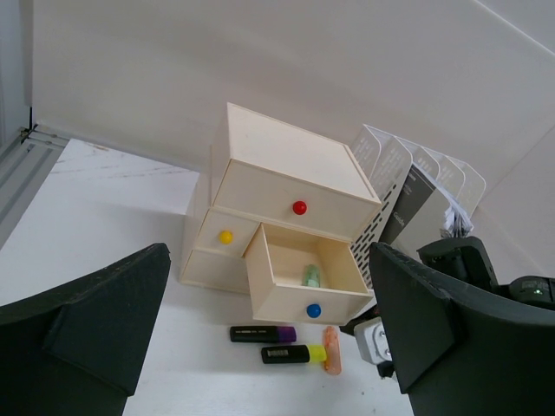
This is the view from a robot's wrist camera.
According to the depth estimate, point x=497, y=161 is ninety-three centimetres from the camera.
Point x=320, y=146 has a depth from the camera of fifty-five centimetres.
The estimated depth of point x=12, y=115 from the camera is sixty-three centimetres.
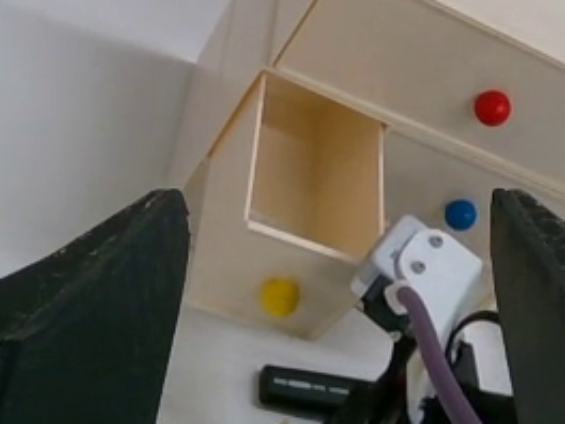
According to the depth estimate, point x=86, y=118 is fifty-seven centimetres from the camera.
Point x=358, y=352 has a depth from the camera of fifty-six centimetres.
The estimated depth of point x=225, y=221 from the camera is thirty-nine centimetres.
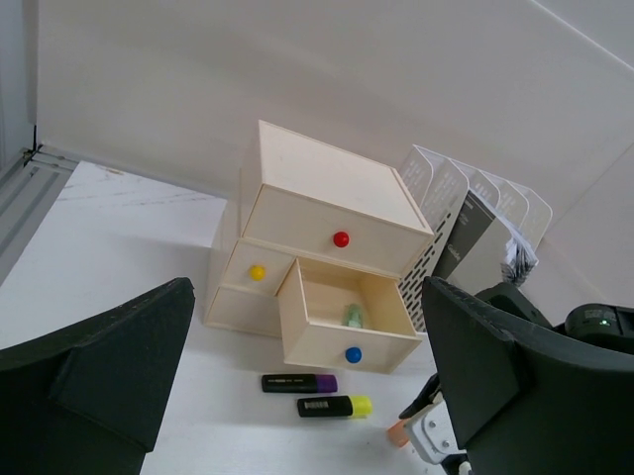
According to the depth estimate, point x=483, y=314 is ten centimetres from the camera.
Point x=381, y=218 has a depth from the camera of forty-six centimetres.
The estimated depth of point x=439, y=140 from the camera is eighty centimetres.
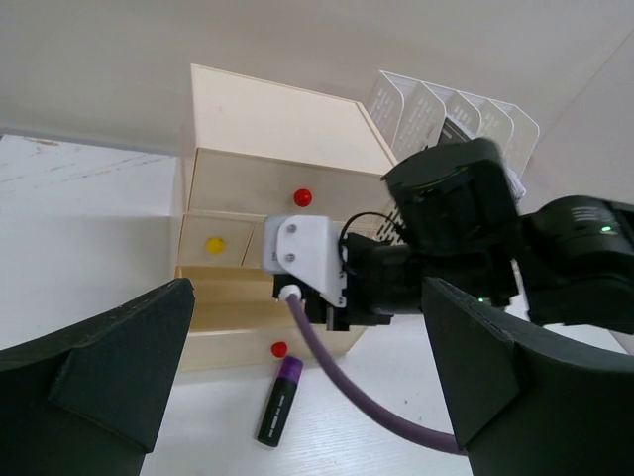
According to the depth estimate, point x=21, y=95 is fifty-nine centimetres from the camera.
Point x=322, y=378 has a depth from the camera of forty-nine centimetres.
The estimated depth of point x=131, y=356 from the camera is ten centimetres.
